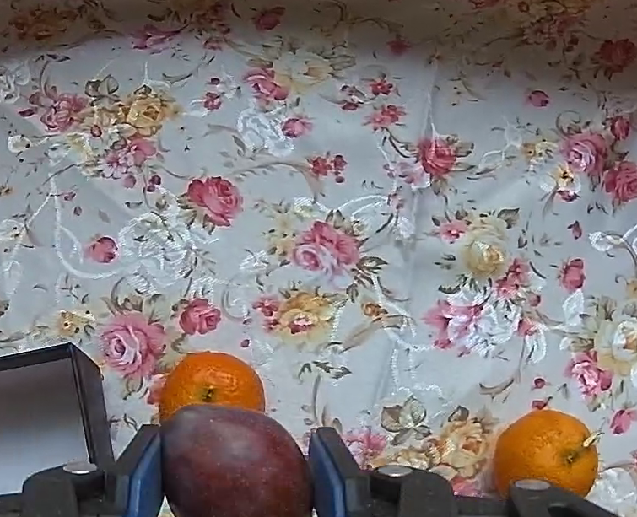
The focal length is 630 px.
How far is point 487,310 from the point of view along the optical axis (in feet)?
0.897

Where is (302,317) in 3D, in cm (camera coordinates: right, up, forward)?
(-0.7, -2.5, 26.6)

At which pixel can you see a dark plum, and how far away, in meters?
(235, 481), 0.118 meters

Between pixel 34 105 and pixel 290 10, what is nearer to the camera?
pixel 34 105

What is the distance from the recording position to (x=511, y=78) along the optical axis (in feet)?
1.079

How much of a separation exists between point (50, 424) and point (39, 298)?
6.0 cm

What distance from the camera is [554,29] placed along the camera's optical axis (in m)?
0.319

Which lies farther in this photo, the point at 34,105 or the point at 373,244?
the point at 34,105

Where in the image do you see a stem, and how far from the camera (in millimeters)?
(589, 440), 216 millimeters

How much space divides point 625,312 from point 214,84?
0.766 feet

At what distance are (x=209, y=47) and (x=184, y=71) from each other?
2.2cm

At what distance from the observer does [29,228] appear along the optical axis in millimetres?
275

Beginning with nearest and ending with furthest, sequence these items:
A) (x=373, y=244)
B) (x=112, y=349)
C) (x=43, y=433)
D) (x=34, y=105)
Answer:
(x=43, y=433), (x=112, y=349), (x=373, y=244), (x=34, y=105)

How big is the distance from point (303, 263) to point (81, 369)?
0.109m

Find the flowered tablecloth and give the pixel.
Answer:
[322,218]

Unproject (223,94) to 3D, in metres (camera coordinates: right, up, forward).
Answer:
(-0.047, 0.083, 0.310)

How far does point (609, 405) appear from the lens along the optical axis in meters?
0.259

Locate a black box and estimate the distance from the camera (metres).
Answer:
[86, 386], 0.209 metres

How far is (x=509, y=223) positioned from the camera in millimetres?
288

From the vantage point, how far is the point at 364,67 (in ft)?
1.064

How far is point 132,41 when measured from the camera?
326 mm

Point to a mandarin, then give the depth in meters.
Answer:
[213, 384], 0.223 meters
